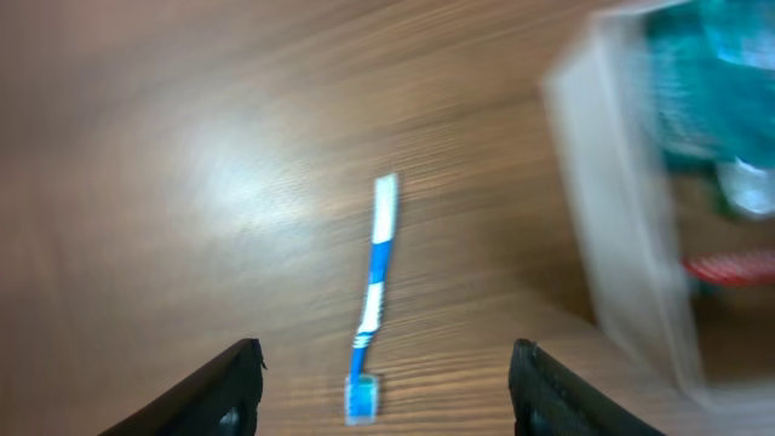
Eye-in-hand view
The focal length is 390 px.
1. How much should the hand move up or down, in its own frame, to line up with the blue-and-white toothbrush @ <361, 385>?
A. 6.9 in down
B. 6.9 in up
A
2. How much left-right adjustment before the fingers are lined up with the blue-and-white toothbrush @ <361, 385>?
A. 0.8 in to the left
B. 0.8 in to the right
A
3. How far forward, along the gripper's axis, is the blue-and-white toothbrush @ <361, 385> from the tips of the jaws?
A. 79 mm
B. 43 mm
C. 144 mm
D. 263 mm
C
